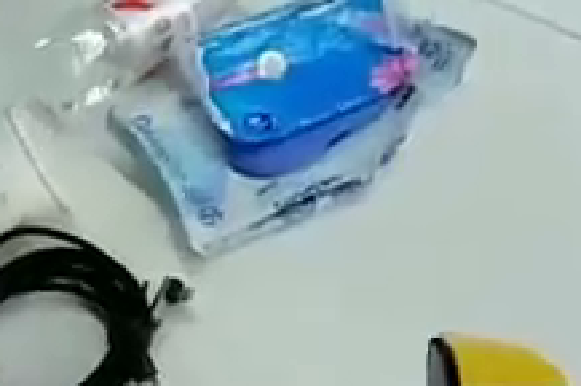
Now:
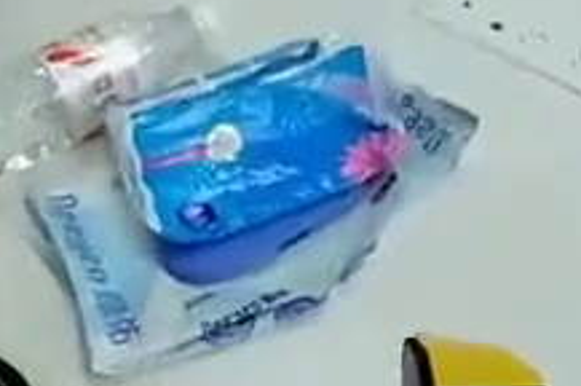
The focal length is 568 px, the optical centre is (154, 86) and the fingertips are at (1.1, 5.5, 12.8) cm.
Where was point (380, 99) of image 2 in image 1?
[395, 29]
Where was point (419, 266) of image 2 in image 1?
[439, 162]
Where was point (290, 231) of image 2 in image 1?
[333, 132]
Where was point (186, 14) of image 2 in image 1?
out of view
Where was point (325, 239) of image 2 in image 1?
[364, 137]
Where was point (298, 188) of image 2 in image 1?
[336, 99]
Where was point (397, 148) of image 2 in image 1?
[414, 65]
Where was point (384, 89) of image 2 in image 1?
[397, 21]
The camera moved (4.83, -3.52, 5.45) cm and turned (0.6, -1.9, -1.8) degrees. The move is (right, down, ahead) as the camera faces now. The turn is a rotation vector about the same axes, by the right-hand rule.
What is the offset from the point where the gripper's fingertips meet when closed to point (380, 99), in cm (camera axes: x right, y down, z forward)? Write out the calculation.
Match in image 1: (395, 29)
Lens distortion: too large to triangulate
Depth ~ 27.7 cm
Right of the camera ~ 11.7 cm
Down from the camera ~ 0.7 cm
From the fingertips = (right, down, depth) - fingertips = (11.7, 0.7, 27.7) - (1.1, 5.5, 12.8) = (10.6, -4.8, 14.9) cm
Would closing now pinch that exact spot? no
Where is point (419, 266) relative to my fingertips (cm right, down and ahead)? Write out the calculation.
Match in image 1: (439, 162)
Lens distortion: too large to triangulate
Depth ~ 22.8 cm
Right of the camera ~ 12.0 cm
Down from the camera ~ 8.2 cm
From the fingertips = (right, down, depth) - fingertips = (12.0, 8.2, 22.8) - (1.1, 5.5, 12.8) = (10.9, 2.7, 10.0) cm
Would closing now pinch that exact spot? no
